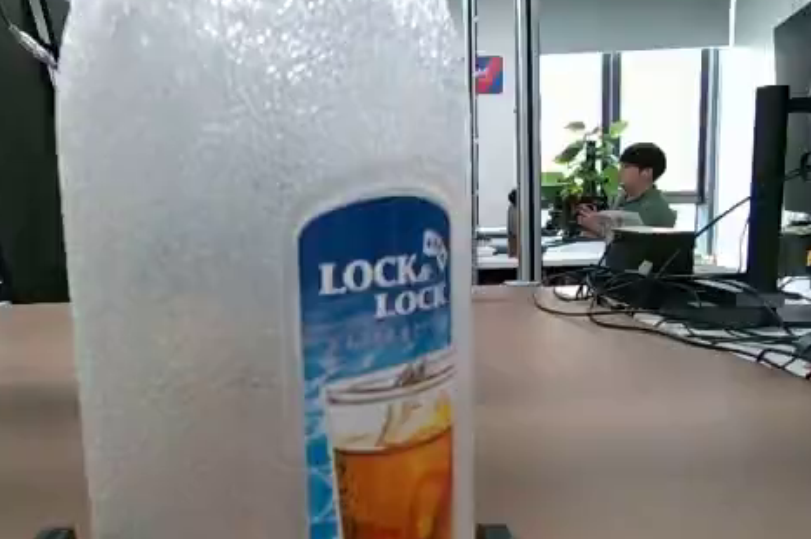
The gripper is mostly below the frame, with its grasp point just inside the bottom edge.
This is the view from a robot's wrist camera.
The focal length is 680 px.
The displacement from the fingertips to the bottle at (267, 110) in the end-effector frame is 0.0 in to the left, 3.6 in up and 1.3 in back.
